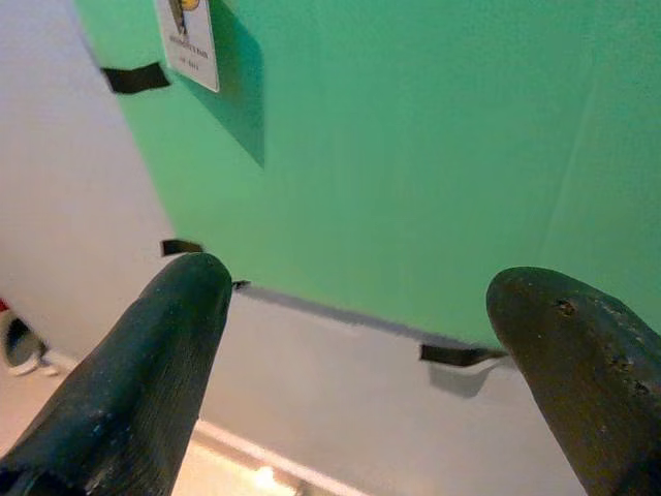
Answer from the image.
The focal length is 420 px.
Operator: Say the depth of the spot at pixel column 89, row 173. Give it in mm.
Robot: roughly 391 mm
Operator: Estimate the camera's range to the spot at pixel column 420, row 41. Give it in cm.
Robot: roughly 18.8 cm
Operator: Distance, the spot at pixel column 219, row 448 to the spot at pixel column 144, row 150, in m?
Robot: roughly 0.689 m
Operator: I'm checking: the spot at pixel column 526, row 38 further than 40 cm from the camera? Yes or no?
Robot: no
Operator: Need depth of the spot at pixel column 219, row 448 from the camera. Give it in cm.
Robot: roughly 81.8 cm
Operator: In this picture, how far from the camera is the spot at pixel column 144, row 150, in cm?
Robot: roughly 32.5 cm
